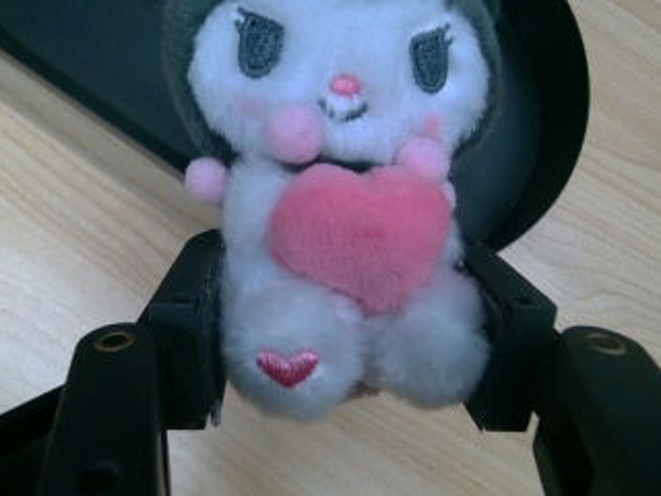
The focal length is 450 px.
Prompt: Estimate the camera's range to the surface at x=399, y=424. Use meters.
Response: 0.184 meters.

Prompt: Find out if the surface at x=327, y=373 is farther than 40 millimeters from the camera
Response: Yes.

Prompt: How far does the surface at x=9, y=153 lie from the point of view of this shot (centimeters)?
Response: 17.0 centimeters.

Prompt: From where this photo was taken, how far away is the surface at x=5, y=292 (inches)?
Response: 6.5 inches.

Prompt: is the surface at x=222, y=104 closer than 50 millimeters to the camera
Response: No.

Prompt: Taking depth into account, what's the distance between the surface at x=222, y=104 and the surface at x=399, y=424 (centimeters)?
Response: 15.1 centimeters.

